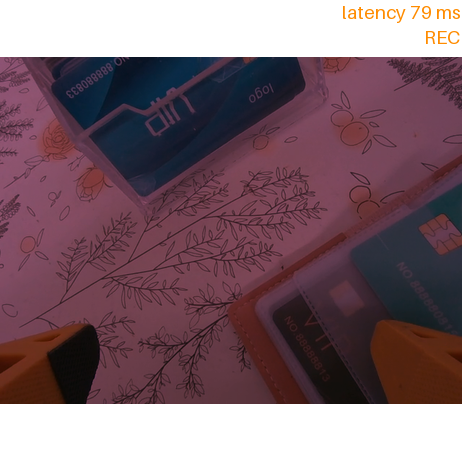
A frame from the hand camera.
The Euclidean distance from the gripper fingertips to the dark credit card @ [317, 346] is 3.3 centimeters.
